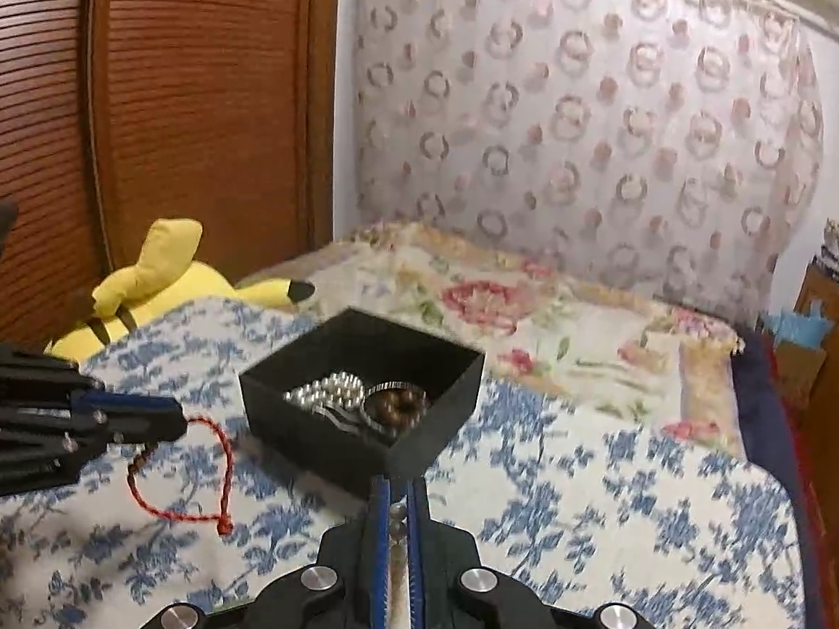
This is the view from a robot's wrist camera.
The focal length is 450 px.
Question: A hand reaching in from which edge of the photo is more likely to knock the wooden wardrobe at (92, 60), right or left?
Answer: Left

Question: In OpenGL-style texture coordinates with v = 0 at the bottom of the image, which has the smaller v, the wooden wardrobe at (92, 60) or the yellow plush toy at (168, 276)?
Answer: The yellow plush toy

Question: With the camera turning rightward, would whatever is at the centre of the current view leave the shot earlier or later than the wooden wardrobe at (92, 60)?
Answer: Later

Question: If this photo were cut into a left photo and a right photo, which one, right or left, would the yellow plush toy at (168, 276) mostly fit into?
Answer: Left

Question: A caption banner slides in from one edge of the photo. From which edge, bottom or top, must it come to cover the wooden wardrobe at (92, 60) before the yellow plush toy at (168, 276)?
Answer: Top

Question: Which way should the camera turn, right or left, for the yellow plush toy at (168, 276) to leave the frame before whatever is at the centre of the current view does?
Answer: Right

